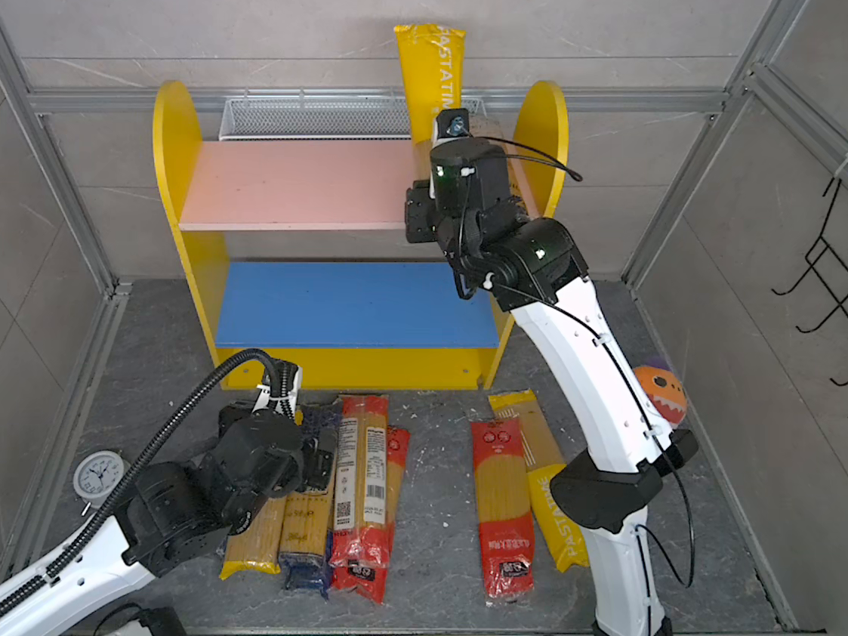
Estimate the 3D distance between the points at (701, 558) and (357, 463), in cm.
55.6
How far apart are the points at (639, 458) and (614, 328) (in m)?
0.736
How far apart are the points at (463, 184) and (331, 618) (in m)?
0.639
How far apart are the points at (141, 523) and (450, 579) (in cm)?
54.4
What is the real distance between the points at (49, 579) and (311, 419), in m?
0.549
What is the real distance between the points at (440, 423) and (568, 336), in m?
0.547
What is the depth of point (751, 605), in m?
0.814
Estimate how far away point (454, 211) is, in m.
0.527
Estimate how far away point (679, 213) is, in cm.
110.6
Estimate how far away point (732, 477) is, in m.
0.990
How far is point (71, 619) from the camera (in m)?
0.444
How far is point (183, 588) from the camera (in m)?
0.823
